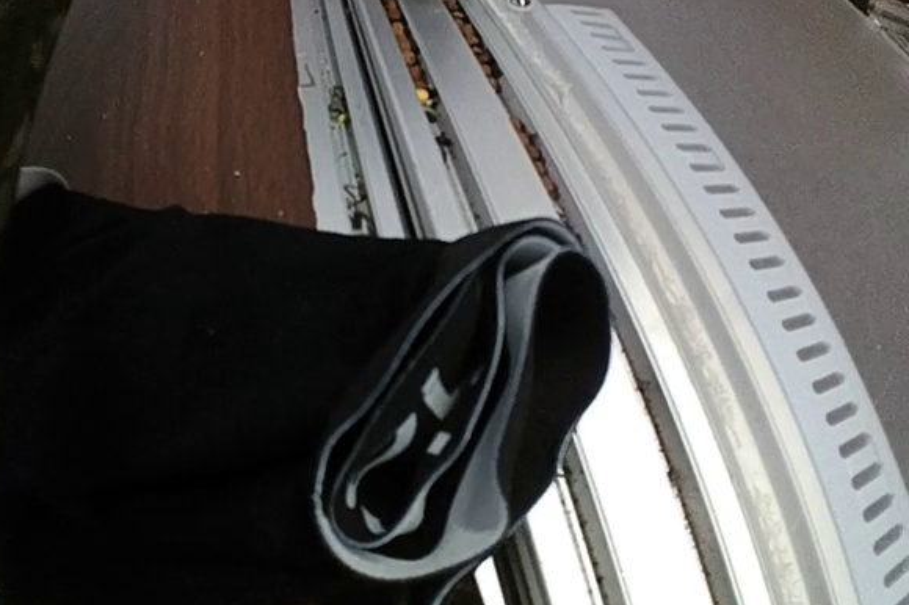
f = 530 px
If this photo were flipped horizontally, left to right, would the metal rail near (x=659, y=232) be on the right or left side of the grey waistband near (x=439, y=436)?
left
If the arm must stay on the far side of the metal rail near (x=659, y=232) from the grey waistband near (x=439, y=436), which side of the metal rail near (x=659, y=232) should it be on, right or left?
right
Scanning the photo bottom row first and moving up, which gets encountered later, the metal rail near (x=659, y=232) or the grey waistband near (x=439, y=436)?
the metal rail
